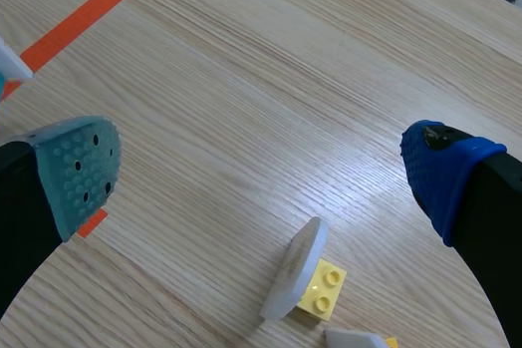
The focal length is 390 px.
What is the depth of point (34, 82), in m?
0.286
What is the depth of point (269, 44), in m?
0.336
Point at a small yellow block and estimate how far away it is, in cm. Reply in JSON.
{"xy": [321, 295], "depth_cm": 23.0}
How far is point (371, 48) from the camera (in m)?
0.353
